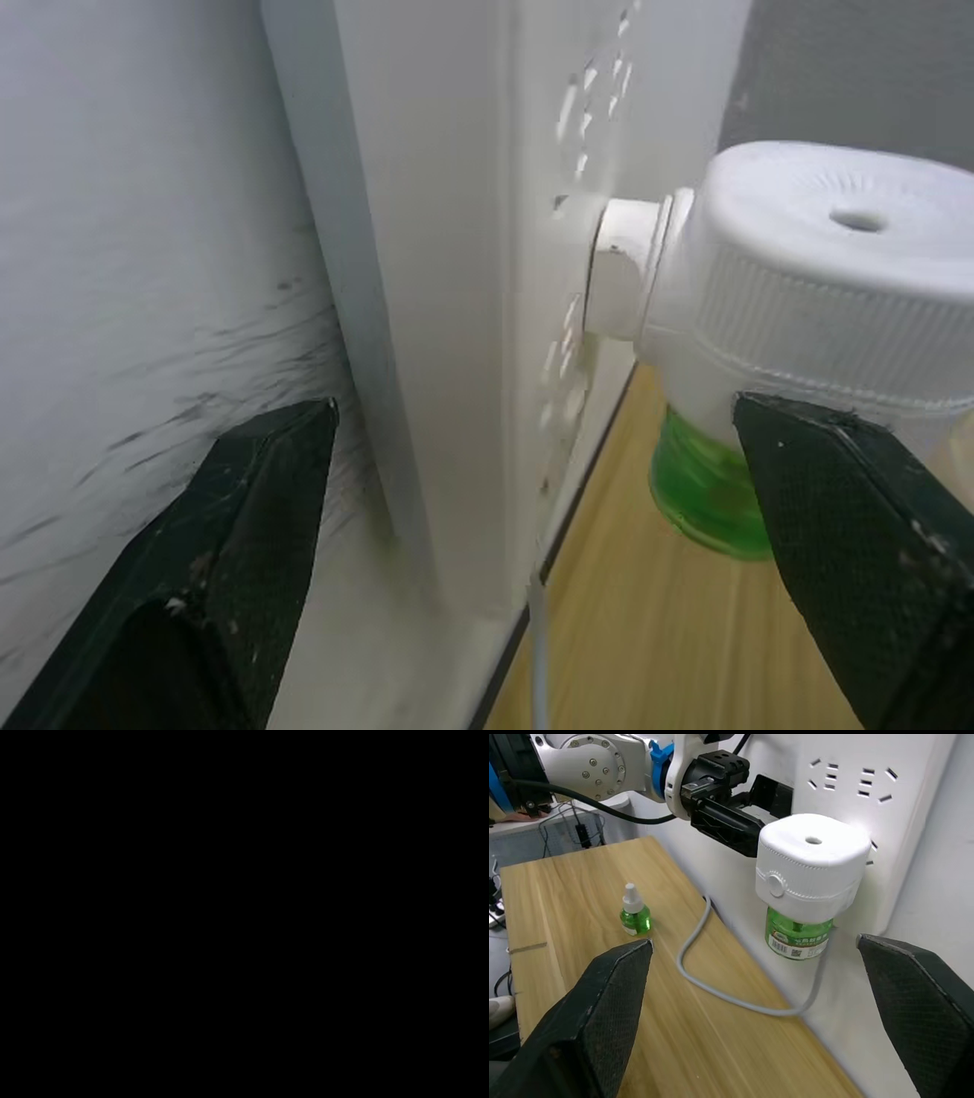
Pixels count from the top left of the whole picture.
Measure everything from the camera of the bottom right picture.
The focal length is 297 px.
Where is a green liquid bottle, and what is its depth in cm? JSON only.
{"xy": [798, 936], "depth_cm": 19.6}
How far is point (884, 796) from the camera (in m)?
0.162
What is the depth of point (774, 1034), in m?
0.341
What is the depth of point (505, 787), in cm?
22.1
